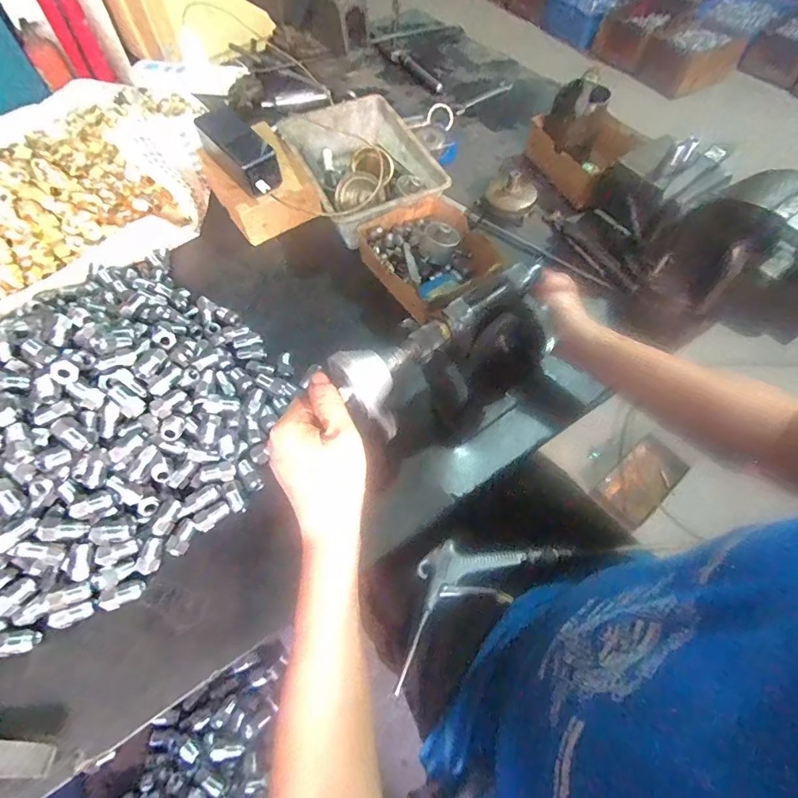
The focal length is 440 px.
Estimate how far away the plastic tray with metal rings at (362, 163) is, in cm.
66.1
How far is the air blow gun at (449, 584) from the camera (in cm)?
53.1
